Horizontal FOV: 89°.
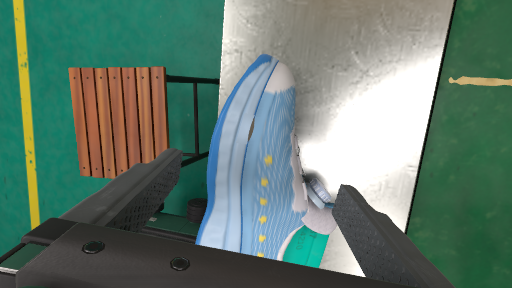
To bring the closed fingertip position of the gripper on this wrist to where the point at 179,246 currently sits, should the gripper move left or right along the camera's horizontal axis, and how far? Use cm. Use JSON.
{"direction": "left", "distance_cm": 2.2}

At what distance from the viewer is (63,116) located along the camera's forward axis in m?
1.307

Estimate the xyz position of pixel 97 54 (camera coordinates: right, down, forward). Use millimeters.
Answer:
(-734, -415, 1213)

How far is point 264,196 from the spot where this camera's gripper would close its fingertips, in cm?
5.6

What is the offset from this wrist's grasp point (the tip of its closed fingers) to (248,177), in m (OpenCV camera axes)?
(-0.009, 0.002, 0.044)

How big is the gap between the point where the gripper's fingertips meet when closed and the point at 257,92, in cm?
7.7

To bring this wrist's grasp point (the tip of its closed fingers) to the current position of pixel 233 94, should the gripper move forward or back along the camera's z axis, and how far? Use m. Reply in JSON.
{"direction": "forward", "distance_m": 0.026}

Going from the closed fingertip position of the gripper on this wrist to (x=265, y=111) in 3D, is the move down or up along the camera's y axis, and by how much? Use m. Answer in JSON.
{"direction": "up", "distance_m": 0.054}

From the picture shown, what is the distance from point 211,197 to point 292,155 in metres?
0.082

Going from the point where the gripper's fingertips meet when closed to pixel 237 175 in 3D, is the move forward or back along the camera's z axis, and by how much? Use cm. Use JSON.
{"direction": "forward", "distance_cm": 4.1}

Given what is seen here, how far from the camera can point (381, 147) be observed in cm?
28.5

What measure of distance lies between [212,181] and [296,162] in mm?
78

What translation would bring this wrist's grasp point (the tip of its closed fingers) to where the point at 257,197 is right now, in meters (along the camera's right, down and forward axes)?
(-0.001, 0.021, 0.052)

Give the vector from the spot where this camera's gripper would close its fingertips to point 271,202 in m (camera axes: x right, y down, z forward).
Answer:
(0.012, 0.026, 0.055)

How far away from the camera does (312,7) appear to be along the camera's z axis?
27.5 centimetres

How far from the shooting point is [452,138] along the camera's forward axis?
0.277 m

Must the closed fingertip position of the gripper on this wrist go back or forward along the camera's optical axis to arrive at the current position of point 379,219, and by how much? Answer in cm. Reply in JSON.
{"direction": "back", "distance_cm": 4.6}

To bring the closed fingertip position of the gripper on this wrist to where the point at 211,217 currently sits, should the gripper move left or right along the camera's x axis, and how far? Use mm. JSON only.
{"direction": "left", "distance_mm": 44}

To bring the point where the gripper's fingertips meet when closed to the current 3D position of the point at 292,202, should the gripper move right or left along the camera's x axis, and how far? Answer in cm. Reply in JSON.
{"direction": "right", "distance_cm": 3.2}

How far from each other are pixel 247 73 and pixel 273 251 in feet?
0.565
